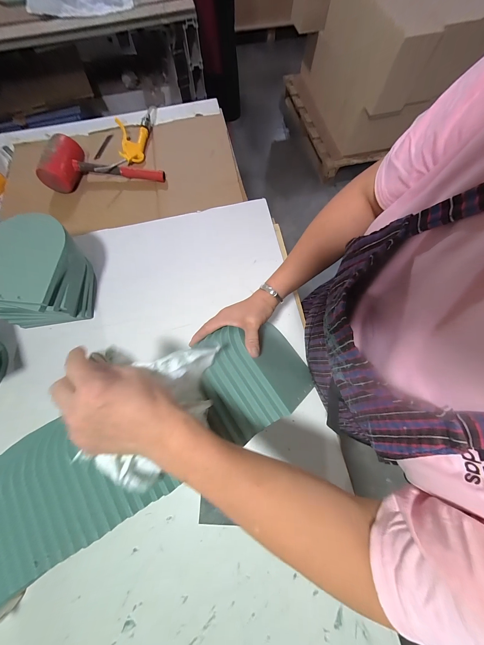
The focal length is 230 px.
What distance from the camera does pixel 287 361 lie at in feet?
1.425

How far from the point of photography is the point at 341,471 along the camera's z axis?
390 millimetres

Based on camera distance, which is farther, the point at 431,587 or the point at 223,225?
the point at 223,225

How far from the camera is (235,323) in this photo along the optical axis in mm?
366

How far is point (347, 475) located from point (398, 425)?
0.844 ft

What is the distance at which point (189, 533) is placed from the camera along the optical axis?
381mm

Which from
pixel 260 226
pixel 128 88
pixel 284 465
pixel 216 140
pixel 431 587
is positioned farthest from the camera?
pixel 128 88

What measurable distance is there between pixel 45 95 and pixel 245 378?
193.8 centimetres

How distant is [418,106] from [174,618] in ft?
8.027

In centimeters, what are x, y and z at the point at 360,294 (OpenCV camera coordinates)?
(11.5, -2.7, 22.1)

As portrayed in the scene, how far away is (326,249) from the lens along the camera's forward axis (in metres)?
0.349

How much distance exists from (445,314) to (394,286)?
0.141 ft

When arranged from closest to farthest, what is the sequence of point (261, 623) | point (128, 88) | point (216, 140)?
point (261, 623) < point (216, 140) < point (128, 88)

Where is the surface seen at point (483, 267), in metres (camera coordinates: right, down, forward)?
(0.160, -0.036, 0.152)

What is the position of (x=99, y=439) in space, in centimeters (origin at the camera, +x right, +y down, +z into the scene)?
(-12.4, 10.2, 19.9)

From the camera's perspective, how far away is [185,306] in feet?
1.799

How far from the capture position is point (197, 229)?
0.577m

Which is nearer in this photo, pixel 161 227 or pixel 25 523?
pixel 25 523

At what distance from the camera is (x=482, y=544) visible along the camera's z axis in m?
0.144

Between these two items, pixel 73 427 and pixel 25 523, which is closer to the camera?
pixel 73 427

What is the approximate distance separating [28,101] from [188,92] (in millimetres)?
894

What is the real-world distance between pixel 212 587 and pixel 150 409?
1.232 feet

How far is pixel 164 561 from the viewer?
37.2 cm
